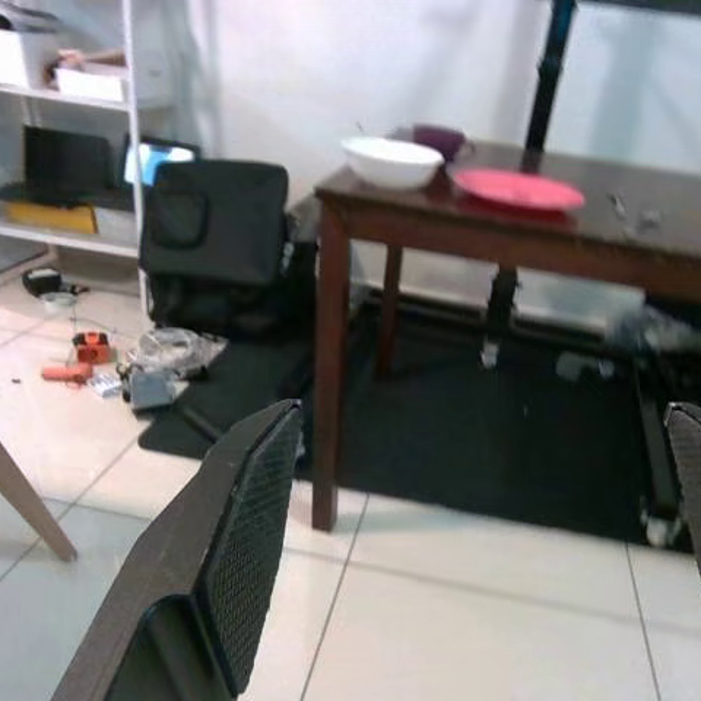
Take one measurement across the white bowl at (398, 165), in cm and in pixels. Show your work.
True size ≈ 13.4 cm
Endpoints: (346, 157), (436, 171)
Size in the image = √((436 − 346)² + (171 − 157)²) = 91 px
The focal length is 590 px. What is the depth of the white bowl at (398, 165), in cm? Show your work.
Distance = focal length × true size / size in the image = 590 × 13.4 / 91 = 86.9 cm
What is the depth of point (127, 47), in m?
1.467
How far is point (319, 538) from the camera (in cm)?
109.1
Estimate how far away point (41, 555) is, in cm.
98.7
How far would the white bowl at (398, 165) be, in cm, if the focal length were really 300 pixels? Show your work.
Distance = focal length × true size / size in the image = 300 × 13.4 / 91 = 44.2 cm
